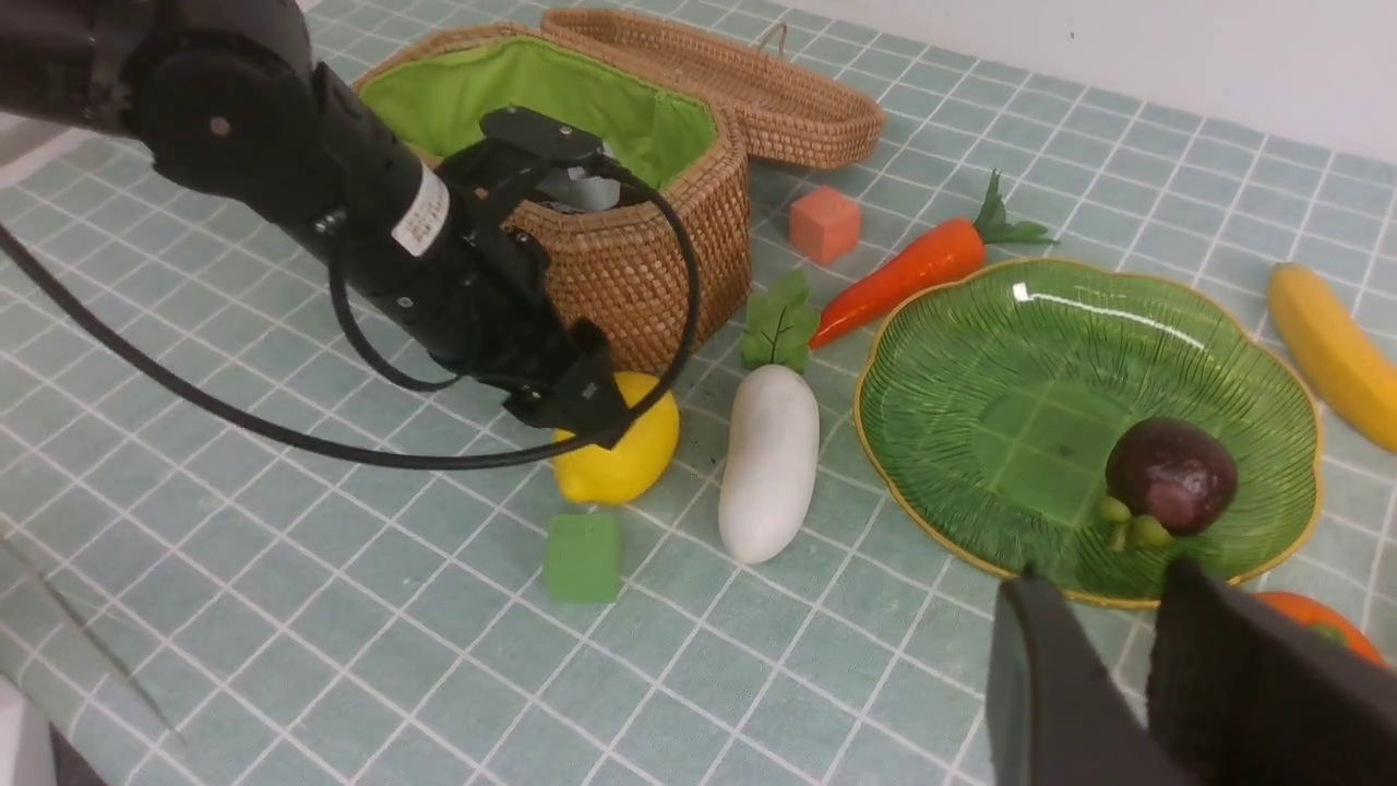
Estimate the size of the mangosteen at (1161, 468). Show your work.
Physical size ≈ 6.3 cm
Edge pixels: (1146, 419), (1182, 534)
Size in pixels = √((1182 - 1146)² + (534 - 419)²) = 121 px
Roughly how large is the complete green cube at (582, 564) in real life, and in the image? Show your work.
Physical size ≈ 4.7 cm
Edge pixels: (582, 514), (582, 603)
Size in pixels = 603 - 514 = 89 px
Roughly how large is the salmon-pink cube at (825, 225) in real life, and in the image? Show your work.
Physical size ≈ 5.4 cm
Edge pixels: (793, 206), (856, 245)
Size in pixels = √((856 - 793)² + (245 - 206)²) = 74 px
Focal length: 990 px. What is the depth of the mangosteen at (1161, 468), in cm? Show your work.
Distance from the camera = focal length · physical size / size in pixels = 990 · 6.3 / 121 = 51.5 cm
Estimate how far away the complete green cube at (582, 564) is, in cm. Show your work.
Distance from the camera = focal length · physical size / size in pixels = 990 · 4.7 / 89 = 52.3 cm
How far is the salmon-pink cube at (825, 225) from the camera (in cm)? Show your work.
Distance from the camera = focal length · physical size / size in pixels = 990 · 5.4 / 74 = 72.2 cm
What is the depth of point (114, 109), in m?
0.312
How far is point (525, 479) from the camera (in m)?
0.595
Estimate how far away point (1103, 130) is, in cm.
80.3
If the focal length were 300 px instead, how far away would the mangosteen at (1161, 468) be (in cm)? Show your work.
Distance from the camera = focal length · physical size / size in pixels = 300 · 6.3 / 121 = 15.6 cm
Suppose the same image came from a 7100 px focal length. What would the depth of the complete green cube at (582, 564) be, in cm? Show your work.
Distance from the camera = focal length · physical size / size in pixels = 7100 · 4.7 / 89 = 374.9 cm
